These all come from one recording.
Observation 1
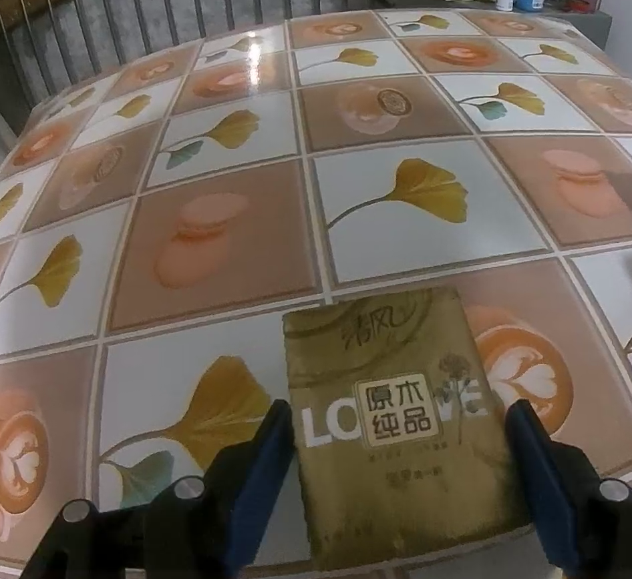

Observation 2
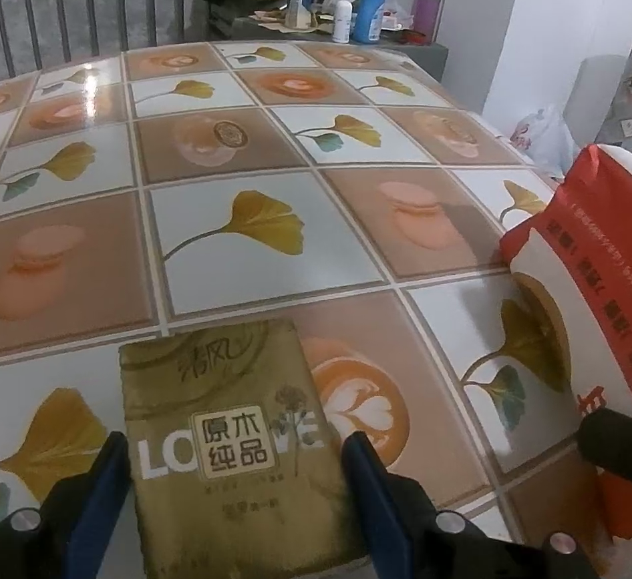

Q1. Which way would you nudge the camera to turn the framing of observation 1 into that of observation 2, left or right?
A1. right

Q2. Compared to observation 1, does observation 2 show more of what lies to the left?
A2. no

